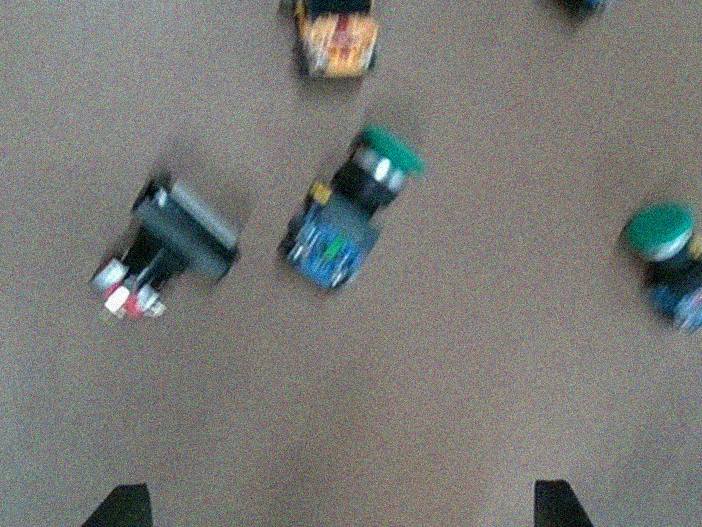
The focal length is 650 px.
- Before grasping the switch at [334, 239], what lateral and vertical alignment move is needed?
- 1.3 centimetres left, 5.0 centimetres up
